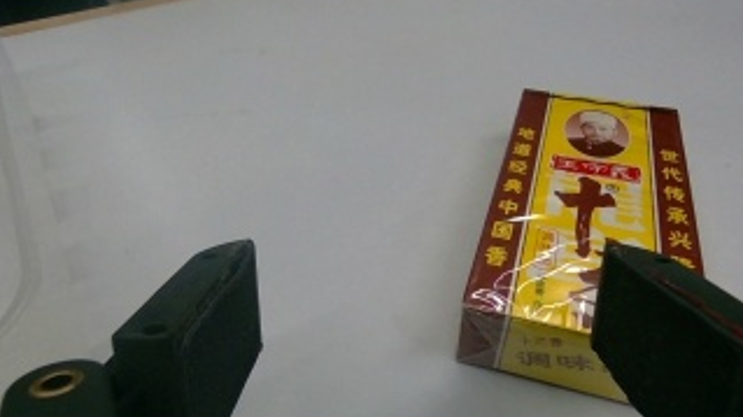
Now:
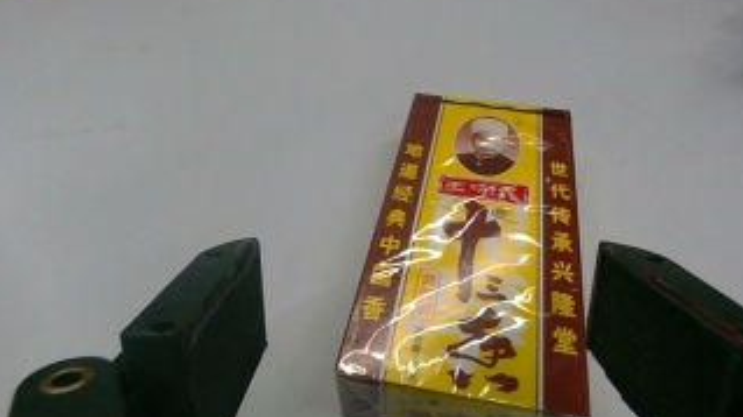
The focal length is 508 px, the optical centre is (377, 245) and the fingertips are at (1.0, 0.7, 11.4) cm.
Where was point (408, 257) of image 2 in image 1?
[527, 218]
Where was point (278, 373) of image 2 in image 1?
[392, 318]
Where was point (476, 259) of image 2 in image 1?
[592, 224]
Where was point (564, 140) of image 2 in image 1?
[673, 133]
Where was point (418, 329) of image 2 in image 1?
[540, 275]
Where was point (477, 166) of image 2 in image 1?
[587, 149]
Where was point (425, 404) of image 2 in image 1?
[546, 343]
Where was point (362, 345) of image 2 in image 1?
[488, 286]
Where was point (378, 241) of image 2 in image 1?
[497, 202]
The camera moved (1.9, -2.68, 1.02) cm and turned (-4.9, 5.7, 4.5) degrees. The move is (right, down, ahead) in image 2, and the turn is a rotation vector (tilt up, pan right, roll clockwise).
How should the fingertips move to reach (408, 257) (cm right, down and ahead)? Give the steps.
In image 1: (527, 218)
Lens distortion: small
Corrected for the turn = (527, 218) rotated by (4.9, -5.7, -4.5) degrees = (470, 166)
Parallax in y = 166 - 257 = -91 px
Pixels from centre = 166 - 245 = -79 px
Depth = (focal length · move down - pixels from centre · move ahead) / parallax = (508 · (-2.68) - (-79) · 1.02) / (-91) = (-1361.44 - (-80.58)) / (-91) = -1280.86 / (-91) = 14.1 cm
Right of the camera = (x - centre x) · depth / focal length = (408 - 377) · 14.1 / 508 = 0.9 cm
Down from the camera = (y - centre y) · depth / focal length = (257 - 245) · 14.1 / 508 = 0.3 cm
From the fingertips = (right, down, depth) - fingertips = (0.9, 0.3, 14.1) - (1.0, 0.7, 11.4) = (-0.1, -0.4, 2.7) cm
If I closed now, would that point be between the fingertips? no
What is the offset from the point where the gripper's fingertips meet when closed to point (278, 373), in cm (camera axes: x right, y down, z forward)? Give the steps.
In image 1: (392, 318)
Lens distortion: small
Corrected for the turn = (392, 318) rotated by (4.9, -5.7, -4.5) degrees = (345, 275)
Parallax in y = 275 - 373 = -98 px
Pixels from centre = 275 - 245 = 30 px
Depth = (focal length · move down - pixels from centre · move ahead) / parallax = (508 · (-2.68) - 30 · 1.02) / (-98) = (-1361.44 - 30.6) / (-98) = -1392.04 / (-98) = 14.2 cm
Right of the camera = (x - centre x) · depth / focal length = (278 - 377) · 14.2 / 508 = -2.8 cm
Down from the camera = (y - centre y) · depth / focal length = (373 - 245) · 14.2 / 508 = 3.6 cm
From the fingertips = (right, down, depth) - fingertips = (-2.8, 3.6, 14.2) - (1.0, 0.7, 11.4) = (-3.8, 2.9, 2.8) cm
If I closed now, would that point be between the fingertips? no
